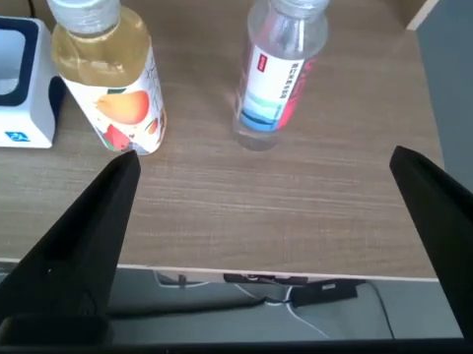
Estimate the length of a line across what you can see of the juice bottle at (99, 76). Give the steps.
True size ≈ 6.3 cm
Opposite edges: (65, 83), (154, 65)
Size in the image = √((154 − 65)² + (83 − 65)²) = 91 px
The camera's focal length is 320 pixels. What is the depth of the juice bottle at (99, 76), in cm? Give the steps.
Depth = focal length × true size ÷ size in the image = 320 × 6.3 ÷ 91 = 22.2 cm
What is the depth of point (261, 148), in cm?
33.9
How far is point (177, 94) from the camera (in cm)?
36.8
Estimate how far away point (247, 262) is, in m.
0.306
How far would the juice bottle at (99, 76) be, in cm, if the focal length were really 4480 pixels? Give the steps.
Depth = focal length × true size ÷ size in the image = 4480 × 6.3 ÷ 91 = 310.2 cm
